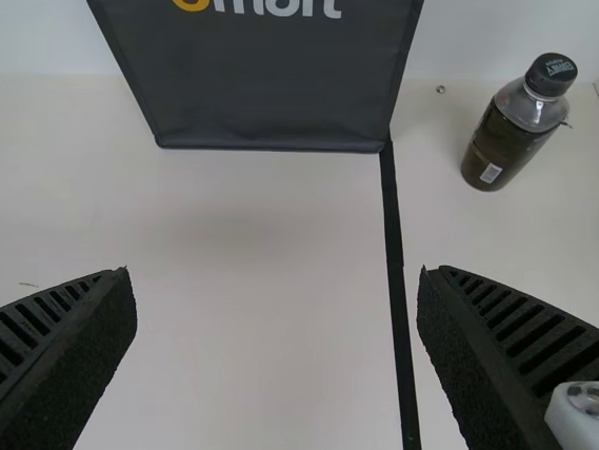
Input: Give your best guess for how wide the dark bottle is. Tell me briefly.
Output: 0.072 meters or so.
Input: What's the end-to-end length of the dark bottle? Tell me briefly.
Output: I'd put the dark bottle at 0.166 meters.
Input: Check which of the dark bottle and the black strip is farther from the camera. Tell me briefly.
Output: Looks like the black strip.
